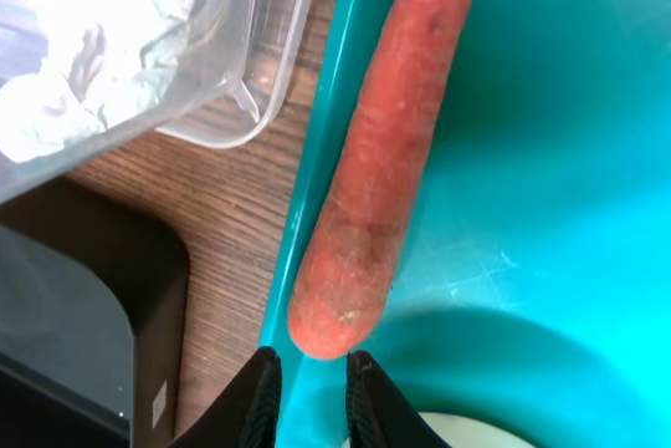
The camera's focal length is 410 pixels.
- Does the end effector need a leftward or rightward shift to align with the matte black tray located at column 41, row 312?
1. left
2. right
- 1
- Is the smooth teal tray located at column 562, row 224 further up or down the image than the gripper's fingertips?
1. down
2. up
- 2
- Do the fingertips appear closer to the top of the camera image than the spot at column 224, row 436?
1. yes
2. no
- 1
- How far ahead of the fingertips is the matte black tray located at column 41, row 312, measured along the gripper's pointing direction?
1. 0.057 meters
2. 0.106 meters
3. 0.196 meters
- 2
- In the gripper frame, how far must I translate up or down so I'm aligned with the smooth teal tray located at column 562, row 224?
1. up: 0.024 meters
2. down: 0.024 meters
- 1
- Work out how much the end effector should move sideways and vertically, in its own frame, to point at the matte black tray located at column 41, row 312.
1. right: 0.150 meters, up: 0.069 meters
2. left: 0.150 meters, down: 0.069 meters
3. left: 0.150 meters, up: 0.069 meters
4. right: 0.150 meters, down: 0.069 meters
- 2
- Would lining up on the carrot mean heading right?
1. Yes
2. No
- 1
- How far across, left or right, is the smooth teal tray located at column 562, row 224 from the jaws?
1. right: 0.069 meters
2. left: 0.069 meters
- 1
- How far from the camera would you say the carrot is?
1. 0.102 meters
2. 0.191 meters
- 1
